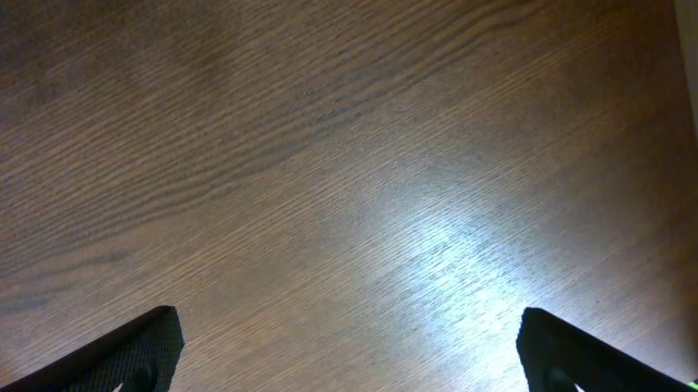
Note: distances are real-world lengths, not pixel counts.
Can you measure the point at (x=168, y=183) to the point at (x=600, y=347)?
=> 20.1 centimetres
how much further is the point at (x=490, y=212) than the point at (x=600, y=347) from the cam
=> 17.5 centimetres
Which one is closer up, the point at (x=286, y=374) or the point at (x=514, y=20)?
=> The point at (x=514, y=20)
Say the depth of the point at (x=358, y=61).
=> 20.0 centimetres
